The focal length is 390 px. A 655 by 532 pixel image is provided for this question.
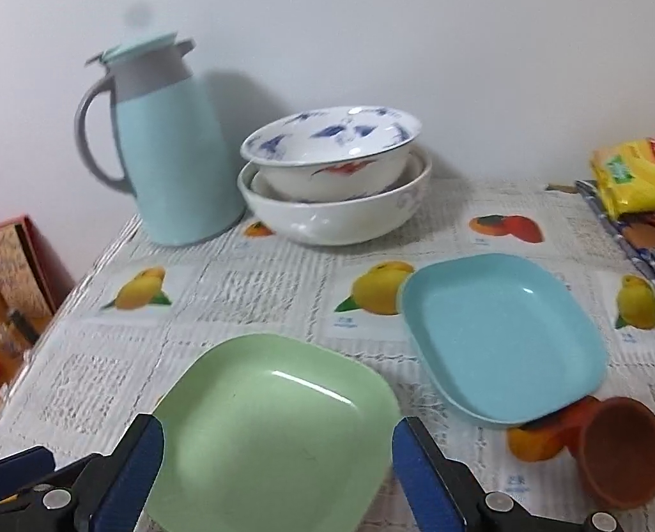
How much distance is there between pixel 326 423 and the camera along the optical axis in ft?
0.739

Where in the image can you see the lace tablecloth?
[258,294]

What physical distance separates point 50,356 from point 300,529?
0.978 ft

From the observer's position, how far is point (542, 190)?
0.453m

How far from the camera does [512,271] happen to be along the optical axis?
0.301m

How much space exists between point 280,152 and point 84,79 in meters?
0.326

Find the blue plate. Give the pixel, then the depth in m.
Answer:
(504, 332), 0.270 m

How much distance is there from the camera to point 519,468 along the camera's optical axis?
194 millimetres

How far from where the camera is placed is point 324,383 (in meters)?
0.241

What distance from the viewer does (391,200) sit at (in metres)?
0.330

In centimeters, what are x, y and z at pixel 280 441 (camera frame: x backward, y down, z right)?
(-22.1, 10.6, -2.7)

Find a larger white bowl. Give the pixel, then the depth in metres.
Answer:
(335, 207), 0.322 metres

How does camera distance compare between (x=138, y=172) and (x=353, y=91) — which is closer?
(x=138, y=172)

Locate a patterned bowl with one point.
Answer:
[331, 153]

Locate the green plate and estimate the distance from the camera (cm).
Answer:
(271, 447), 21.9 cm

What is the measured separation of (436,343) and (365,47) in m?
0.351

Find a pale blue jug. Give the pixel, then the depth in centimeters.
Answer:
[169, 153], 37.6 centimeters

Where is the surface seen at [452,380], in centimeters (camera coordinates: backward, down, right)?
(-24.6, 7.3, 8.5)

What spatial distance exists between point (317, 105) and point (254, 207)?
190mm

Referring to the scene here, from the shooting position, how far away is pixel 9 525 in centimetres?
4.9

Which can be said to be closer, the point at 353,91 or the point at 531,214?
the point at 531,214

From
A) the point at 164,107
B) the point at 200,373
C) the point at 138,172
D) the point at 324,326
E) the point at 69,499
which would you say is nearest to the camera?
the point at 69,499

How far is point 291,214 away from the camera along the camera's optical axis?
33.7 cm
